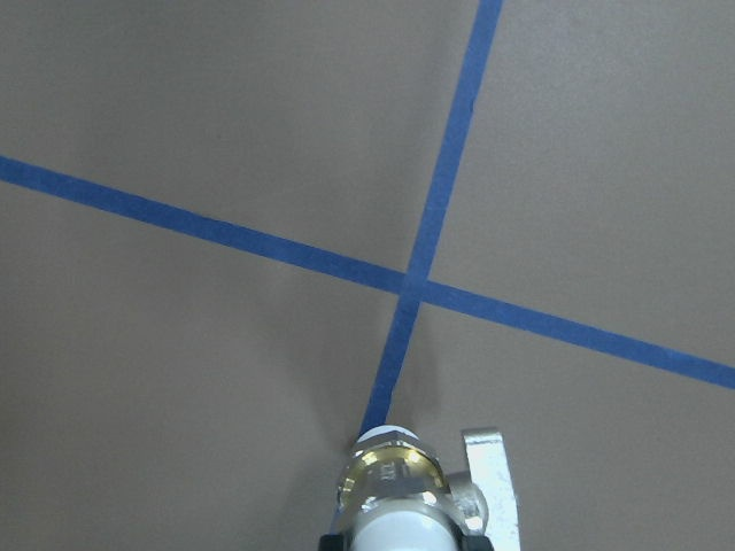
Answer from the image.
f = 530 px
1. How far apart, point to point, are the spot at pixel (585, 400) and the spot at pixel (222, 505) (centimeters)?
Somewhere around 16.9 cm.
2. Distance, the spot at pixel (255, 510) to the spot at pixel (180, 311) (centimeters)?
Around 9.4 cm, point to point.
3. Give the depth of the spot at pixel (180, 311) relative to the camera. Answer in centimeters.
About 23.0 cm.
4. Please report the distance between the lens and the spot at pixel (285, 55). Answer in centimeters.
22.7 cm from the camera.
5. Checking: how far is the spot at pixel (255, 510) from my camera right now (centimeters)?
It's about 23.6 cm away.
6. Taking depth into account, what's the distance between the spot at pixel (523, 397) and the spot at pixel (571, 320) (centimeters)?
I'd say 4.1 cm.
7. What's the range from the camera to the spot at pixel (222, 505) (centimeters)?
I'd say 23.5 cm.
